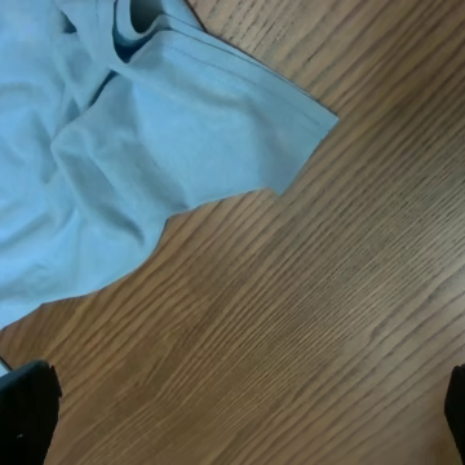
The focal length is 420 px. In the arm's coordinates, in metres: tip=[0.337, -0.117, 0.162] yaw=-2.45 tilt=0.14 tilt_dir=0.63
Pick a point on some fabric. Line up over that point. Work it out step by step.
Fabric: at (56, 120)
Going straight down, the gripper lands at: (292, 178)
Offset right in the picture ≈ -0.150 m
Offset up in the picture ≈ 0.026 m
Picture right, in the arm's axes = (cos(yaw), sin(yaw)) = (cos(-2.45), sin(-2.45)) = (-0.770, -0.638)
Picture up, in the arm's axes = (-sin(yaw), cos(yaw)) = (0.638, -0.770)
Move = offset right × picture right + offset up × picture up = -0.150 × (-0.770, -0.638) + 0.026 × (0.638, -0.770) = (0.132, 0.076) m
Goal = tip + move = (0.337, -0.117) + (0.132, 0.076) = (0.469, -0.041) m
Length of the move = √(0.132² + 0.076²) = 0.152 m
Already lined up (within 0.02 m)? 0.152 ≥ 0.02, so no
